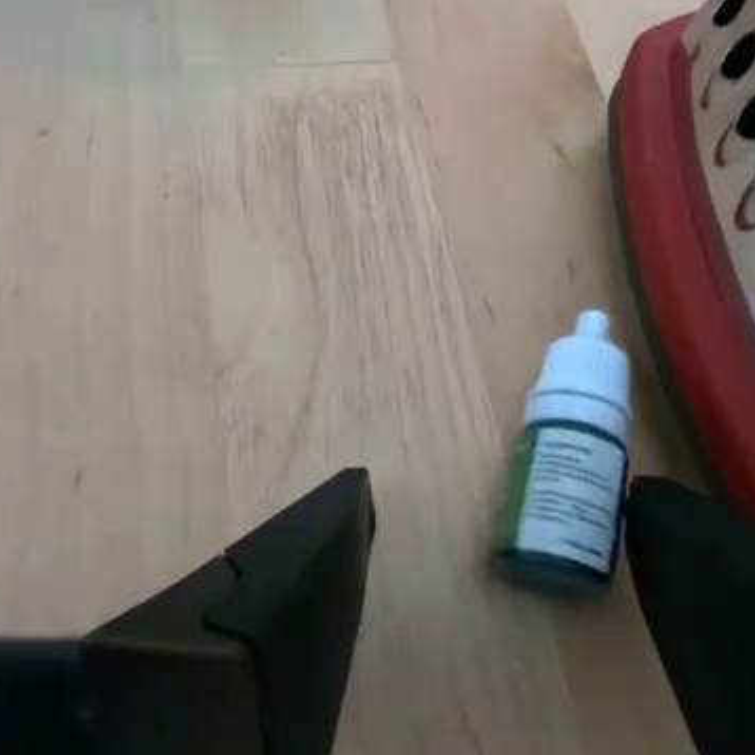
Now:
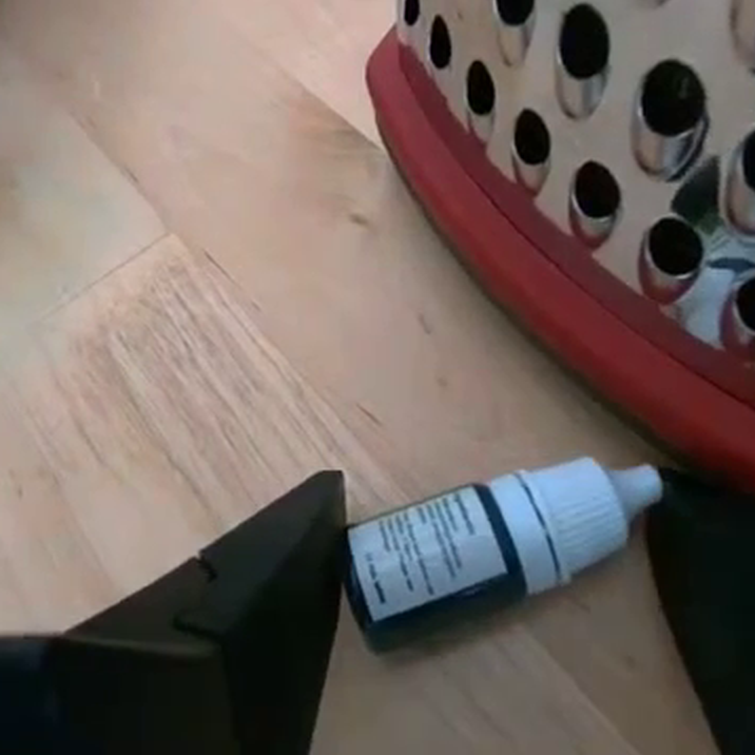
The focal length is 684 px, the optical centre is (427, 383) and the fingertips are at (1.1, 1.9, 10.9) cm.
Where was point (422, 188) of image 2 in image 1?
[630, 165]
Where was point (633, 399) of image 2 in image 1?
[707, 413]
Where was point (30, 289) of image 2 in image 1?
[253, 34]
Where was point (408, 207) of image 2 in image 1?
[603, 170]
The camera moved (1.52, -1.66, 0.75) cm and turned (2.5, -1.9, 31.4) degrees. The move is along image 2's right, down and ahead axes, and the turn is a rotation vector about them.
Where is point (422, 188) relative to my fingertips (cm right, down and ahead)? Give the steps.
In image 1: (630, 165)
Lens distortion: small
Without the rotation = (630, 165) rotated by (-2.5, 1.9, -31.4) degrees = (516, 116)
Disparity in x = 516 - 422 = 94 px
Pixels from centre = 516 - 427 = 89 px
Depth = (focal length × move right - pixels from centre × move ahead) / disparity = (684 × 1.52 - 89 × 0.75) / 94 = (1039.68 - 66.75) / 94 = 972.93 / 94 = 10.4 cm
Right of the camera = (x - centre x) × depth / focal length = (422 - 427) × 10.4 / 684 = -0.1 cm
Down from the camera = (y - centre y) × depth / focal length = (188 - 383) × 10.4 / 684 = -3.0 cm
From the fingertips = (right, down, depth) - fingertips = (-0.1, -3.0, 10.4) - (1.1, 1.9, 10.9) = (-1.2, -4.9, -0.5) cm
Between the fingers? no
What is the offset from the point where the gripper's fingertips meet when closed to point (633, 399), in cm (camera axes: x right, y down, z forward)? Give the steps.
In image 1: (707, 413)
Lens distortion: small
Without the rotation = (707, 413) rotated by (-2.5, 1.9, -31.4) degrees = (714, 284)
Disparity in y = 284 - 399 = -115 px
Pixels from centre = 284 - 383 = -99 px
Depth = (focal length × move down - pixels from centre × move ahead) / disparity = (684 × (-1.66) - (-99) × 0.75) / (-115) = (-1135.44 - (-74.25)) / (-115) = -1061.19 / (-115) = 9.2 cm
Right of the camera = (x - centre x) × depth / focal length = (633 - 427) × 9.2 / 684 = 2.8 cm
Down from the camera = (y - centre y) × depth / focal length = (399 - 383) × 9.2 / 684 = 0.2 cm
From the fingertips = (right, down, depth) - fingertips = (2.8, 0.2, 9.2) - (1.1, 1.9, 10.9) = (1.7, -1.7, -1.7) cm
Between the fingers? no
